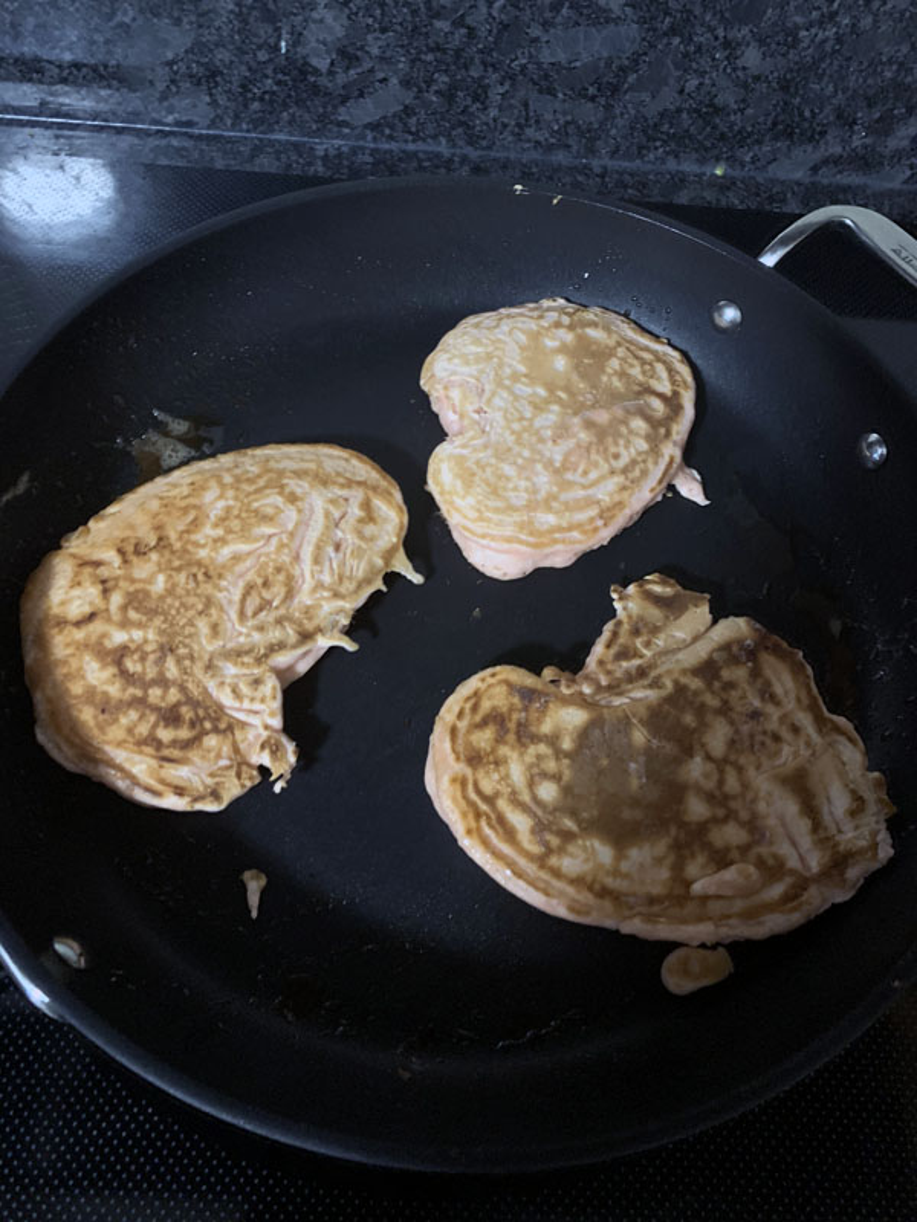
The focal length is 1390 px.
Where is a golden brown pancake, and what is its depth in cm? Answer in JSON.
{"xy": [661, 781], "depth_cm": 41.9}
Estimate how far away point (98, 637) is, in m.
0.42
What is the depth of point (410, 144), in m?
0.56
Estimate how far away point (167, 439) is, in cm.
47.8
